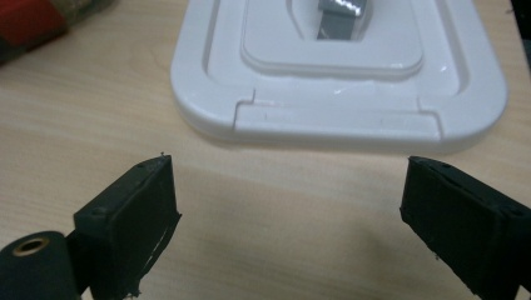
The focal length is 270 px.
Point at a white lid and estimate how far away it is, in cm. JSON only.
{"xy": [338, 118], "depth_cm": 12.5}
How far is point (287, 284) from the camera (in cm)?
10.2
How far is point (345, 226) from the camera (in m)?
0.112
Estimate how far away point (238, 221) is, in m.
0.114
